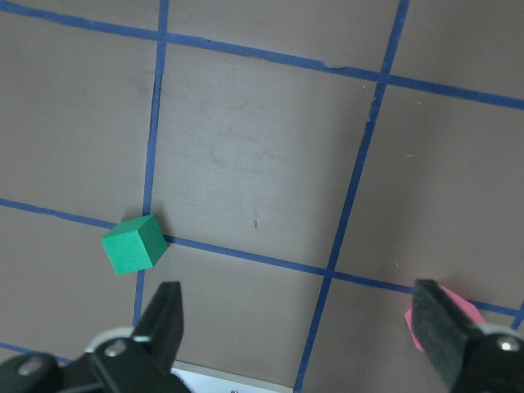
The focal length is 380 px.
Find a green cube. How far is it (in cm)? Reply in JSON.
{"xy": [135, 245], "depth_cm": 43.9}
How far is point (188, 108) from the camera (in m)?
0.432
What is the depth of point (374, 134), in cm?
41.9
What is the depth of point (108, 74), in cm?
43.0
